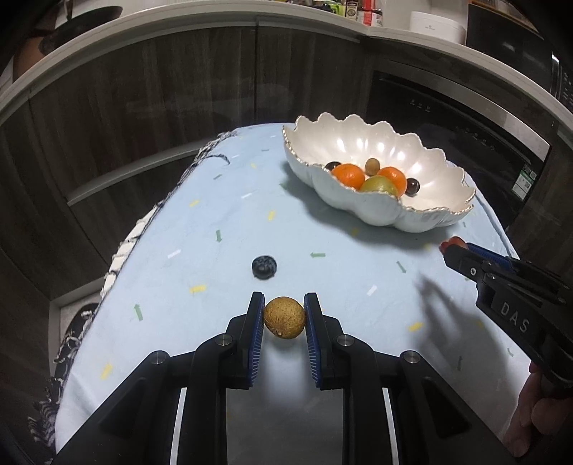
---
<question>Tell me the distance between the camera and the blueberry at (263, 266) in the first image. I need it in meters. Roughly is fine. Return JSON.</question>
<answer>{"estimate_m": 0.19}</answer>
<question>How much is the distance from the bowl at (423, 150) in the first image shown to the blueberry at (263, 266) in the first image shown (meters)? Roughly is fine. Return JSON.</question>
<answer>{"estimate_m": 0.35}</answer>
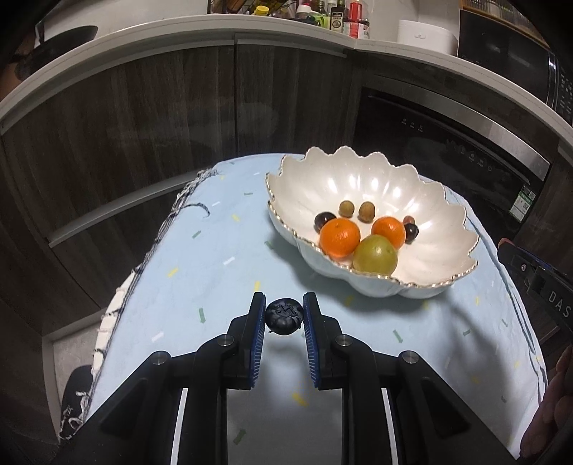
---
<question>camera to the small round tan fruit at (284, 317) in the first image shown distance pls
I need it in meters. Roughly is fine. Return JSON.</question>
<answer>{"estimate_m": 0.10}</answer>
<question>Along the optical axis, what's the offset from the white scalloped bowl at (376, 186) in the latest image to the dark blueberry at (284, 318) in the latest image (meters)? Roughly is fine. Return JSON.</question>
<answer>{"estimate_m": -0.24}</answer>
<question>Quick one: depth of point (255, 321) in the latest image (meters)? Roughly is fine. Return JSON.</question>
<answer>{"estimate_m": 0.09}</answer>
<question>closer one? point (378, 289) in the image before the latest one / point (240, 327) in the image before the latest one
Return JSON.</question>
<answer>{"estimate": "point (240, 327) in the image before the latest one"}</answer>
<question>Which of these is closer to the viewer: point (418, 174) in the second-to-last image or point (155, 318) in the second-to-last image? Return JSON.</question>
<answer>{"estimate": "point (155, 318) in the second-to-last image"}</answer>
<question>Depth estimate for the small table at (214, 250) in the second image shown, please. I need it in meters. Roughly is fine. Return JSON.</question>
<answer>{"estimate_m": 0.25}</answer>
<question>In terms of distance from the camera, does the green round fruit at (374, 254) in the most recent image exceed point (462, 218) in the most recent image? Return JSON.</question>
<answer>{"estimate": false}</answer>
